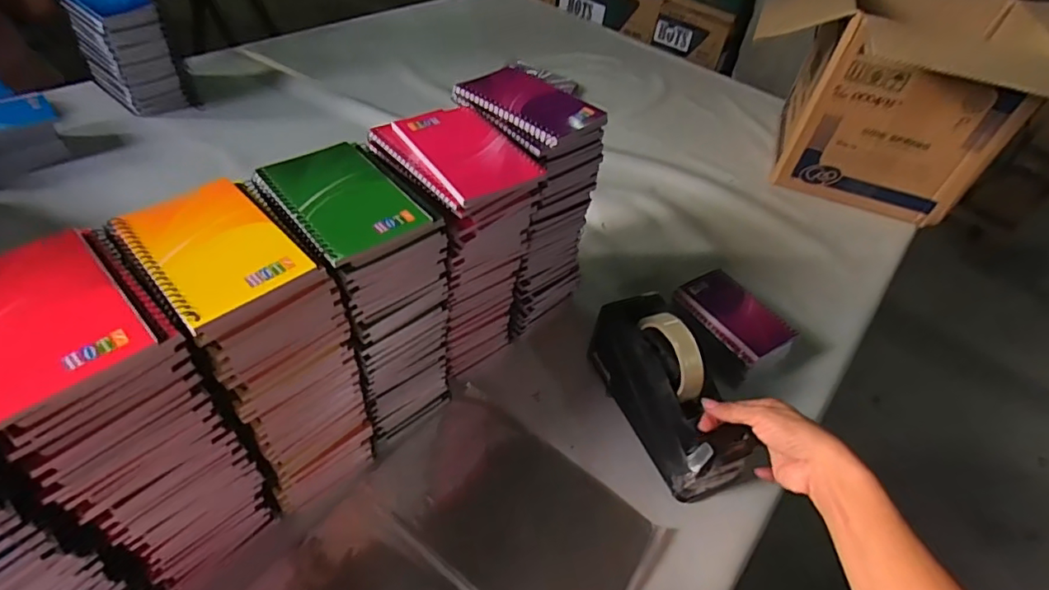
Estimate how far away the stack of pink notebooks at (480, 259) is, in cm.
55.2
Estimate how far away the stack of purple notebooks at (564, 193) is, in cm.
60.3
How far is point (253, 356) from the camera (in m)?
0.395
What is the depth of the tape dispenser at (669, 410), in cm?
55.1
